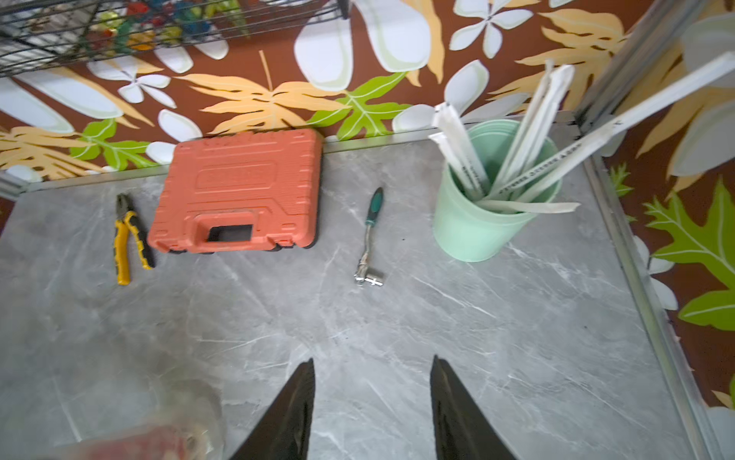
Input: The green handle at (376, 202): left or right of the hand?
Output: right
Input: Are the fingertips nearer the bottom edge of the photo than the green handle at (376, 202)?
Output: yes
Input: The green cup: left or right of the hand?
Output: right
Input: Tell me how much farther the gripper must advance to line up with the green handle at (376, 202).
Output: about 0.323 m
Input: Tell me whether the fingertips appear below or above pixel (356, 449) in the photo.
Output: above
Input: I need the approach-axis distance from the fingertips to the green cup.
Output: about 0.193 m
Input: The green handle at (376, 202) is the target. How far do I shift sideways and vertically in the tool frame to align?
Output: 0.013 m to the right; 0.059 m down
